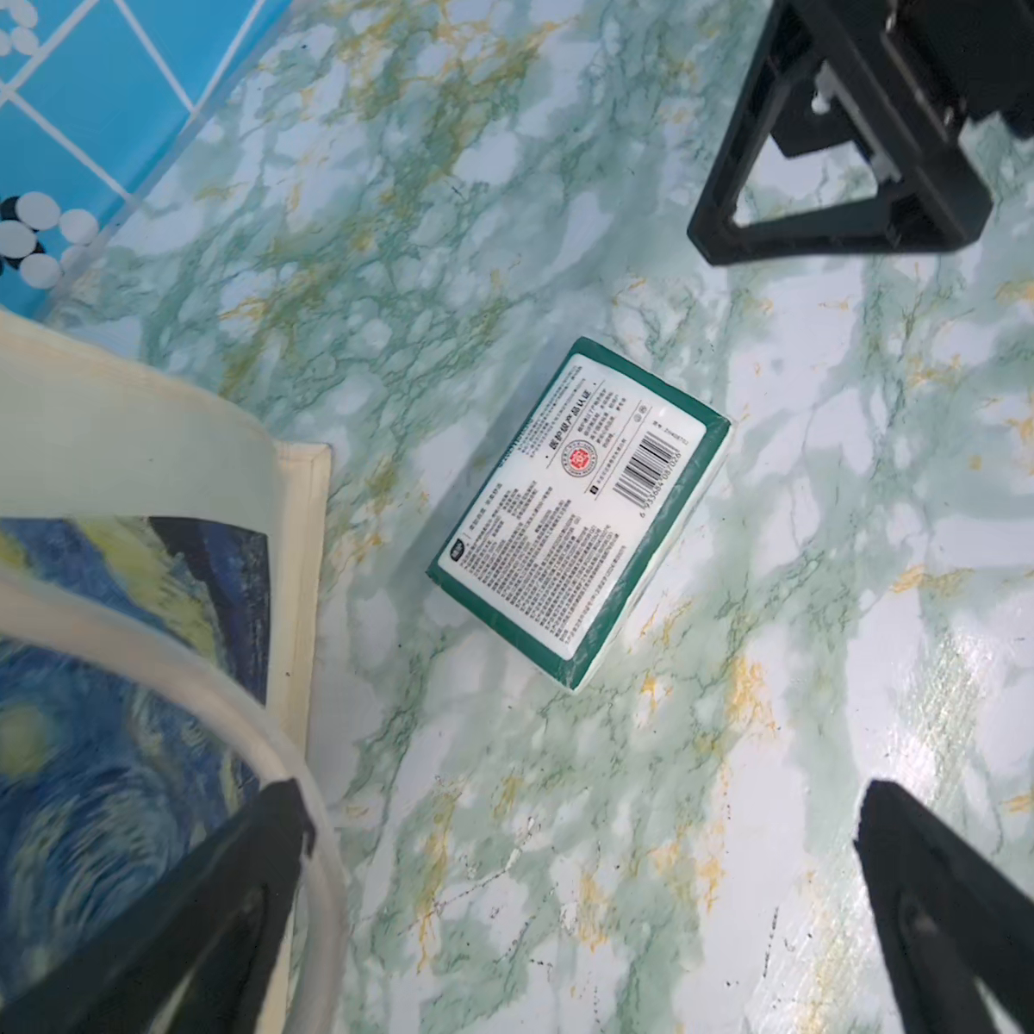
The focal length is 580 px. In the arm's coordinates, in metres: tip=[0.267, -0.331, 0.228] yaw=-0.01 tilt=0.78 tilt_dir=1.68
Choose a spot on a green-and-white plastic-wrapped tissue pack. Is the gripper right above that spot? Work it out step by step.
Green-and-white plastic-wrapped tissue pack: pixel (555, 547)
Spot straight below the gripper: (617, 724)
Error right in the picture ≈ -0.025 m
Error up in the picture ≈ 0.076 m
Picture right, in the arm's axes = (cos(yaw), sin(yaw)) = (cos(-0.01), sin(-0.01)) = (1.000, -0.010)
Picture up, in the arm's axes = (-sin(yaw), cos(yaw)) = (0.010, 1.000)
Move = error right * picture right + error up * picture up = -0.025 * (1.000, -0.010) + 0.076 * (0.010, 1.000) = (-0.024, 0.076) m
Target = tip + move = (0.267, -0.331) + (-0.024, 0.076) = (0.243, -0.255) m
Distance to move = sqrt((-0.024)^2 + 0.076^2) = 0.080 m
Lined up (within 0.02 m)? 0.080 >= 0.02, so no
